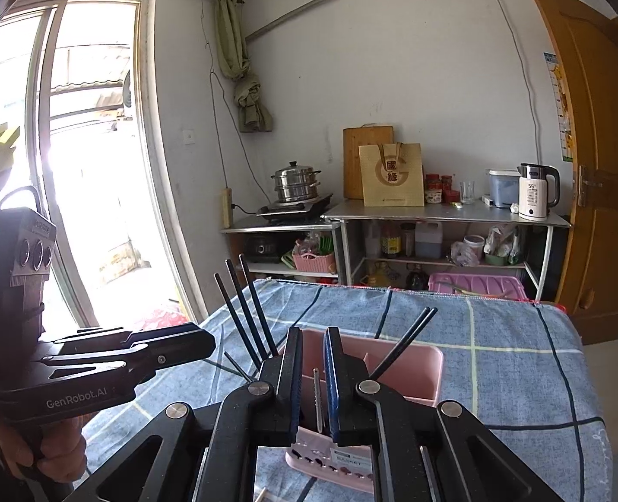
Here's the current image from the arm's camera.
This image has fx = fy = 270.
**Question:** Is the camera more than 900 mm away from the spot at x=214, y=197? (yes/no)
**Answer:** Yes

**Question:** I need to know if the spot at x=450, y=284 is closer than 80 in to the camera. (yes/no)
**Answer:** Yes

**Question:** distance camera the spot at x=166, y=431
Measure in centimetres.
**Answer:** ~5.3 cm

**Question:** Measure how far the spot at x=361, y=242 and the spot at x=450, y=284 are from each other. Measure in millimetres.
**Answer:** ~565 mm

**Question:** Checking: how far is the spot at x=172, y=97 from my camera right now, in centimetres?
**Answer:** ~112.6 cm

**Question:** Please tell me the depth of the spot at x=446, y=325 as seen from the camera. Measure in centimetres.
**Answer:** ~41.3 cm

